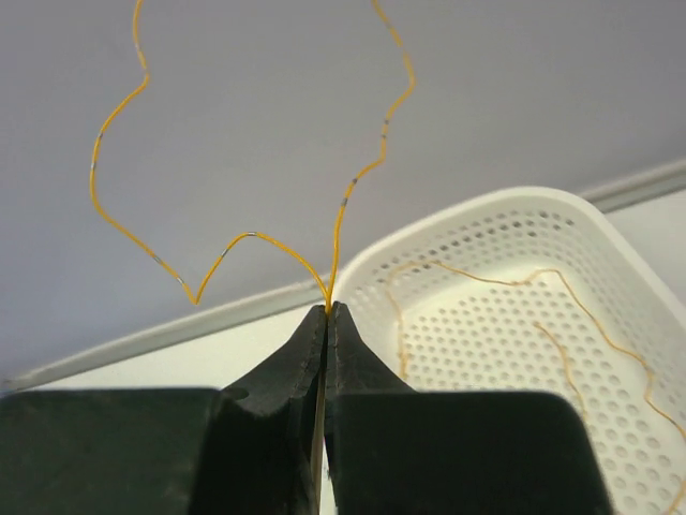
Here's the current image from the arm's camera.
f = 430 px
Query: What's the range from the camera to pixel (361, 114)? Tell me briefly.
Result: Pixel (361, 114) sits about 37.3cm away.
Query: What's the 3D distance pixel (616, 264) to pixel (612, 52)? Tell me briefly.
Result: About 17.3cm, straight-line.
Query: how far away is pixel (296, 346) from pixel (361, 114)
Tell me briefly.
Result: Estimated: 31.0cm.
